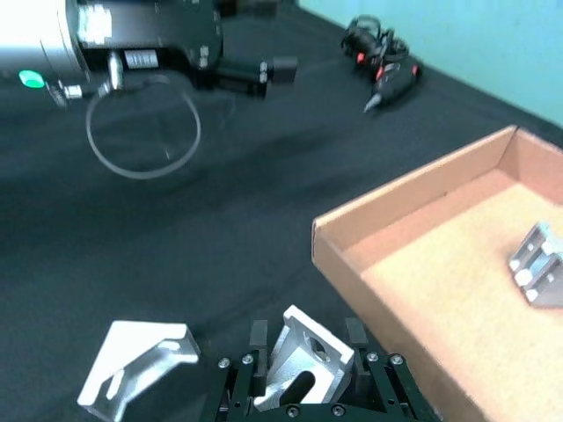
> Depth estimate for the spot at pixel (464,241), please.
1: 12.3 cm
2: 25.1 cm
2: 25.1 cm
> Depth estimate for the spot at pixel (103,404), please.
1: 31.7 cm
2: 16.4 cm
2: 16.4 cm
> Depth estimate for the spot at pixel (157,93), please.
1: 72.6 cm
2: 129.2 cm
3: 40.7 cm
3: 40.7 cm
> Depth estimate for the spot at pixel (163,168), please.
1: 31.5 cm
2: 131.2 cm
3: 64.3 cm
4: 15.5 cm
1: 31.5 cm
> Depth estimate for the spot at pixel (94,75), please.
1: 13.1 cm
2: 46.0 cm
3: 24.5 cm
3: 24.5 cm
> Depth estimate for the spot at pixel (409,359), please.
1: 32.3 cm
2: 105.2 cm
3: 17.9 cm
4: 58.3 cm
3: 17.9 cm
